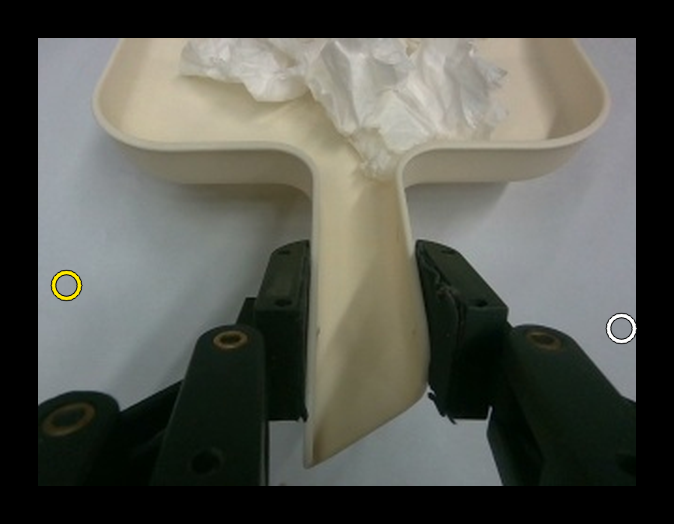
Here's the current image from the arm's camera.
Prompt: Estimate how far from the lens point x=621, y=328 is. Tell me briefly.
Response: The camera is 15.8 cm from point x=621, y=328.

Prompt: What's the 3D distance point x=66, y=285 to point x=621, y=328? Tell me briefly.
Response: They're about 21.2 cm apart.

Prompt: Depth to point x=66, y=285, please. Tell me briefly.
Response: It's roughly 14.7 cm from the lens.

